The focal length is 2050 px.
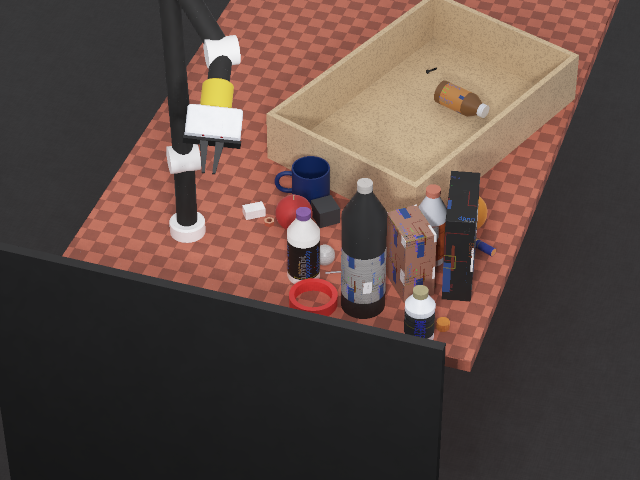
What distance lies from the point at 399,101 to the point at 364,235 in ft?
2.476

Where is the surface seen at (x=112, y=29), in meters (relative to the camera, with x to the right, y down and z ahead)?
(-0.624, -0.633, 6.153)

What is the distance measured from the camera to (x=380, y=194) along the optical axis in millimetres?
4265

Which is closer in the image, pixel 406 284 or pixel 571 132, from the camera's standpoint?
pixel 406 284

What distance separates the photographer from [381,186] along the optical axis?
4.249m

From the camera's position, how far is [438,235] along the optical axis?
162.33 inches

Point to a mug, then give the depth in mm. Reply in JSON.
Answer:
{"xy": [307, 178], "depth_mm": 4360}

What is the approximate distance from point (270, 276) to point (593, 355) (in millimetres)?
1223

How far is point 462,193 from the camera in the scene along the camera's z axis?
4029 mm

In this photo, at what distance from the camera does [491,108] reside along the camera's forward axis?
4.580m

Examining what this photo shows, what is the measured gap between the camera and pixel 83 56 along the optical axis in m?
6.047

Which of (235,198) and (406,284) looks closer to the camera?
(406,284)

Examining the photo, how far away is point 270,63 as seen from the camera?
15.477 ft

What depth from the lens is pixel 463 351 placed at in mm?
3985

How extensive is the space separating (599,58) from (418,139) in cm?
168.7

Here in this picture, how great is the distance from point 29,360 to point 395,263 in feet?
2.448

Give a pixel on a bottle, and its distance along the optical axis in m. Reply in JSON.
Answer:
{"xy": [460, 100], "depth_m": 4.528}

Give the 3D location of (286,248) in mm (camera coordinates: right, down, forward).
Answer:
(-69, 18, 4219)

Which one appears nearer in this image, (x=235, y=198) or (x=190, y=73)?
(x=235, y=198)
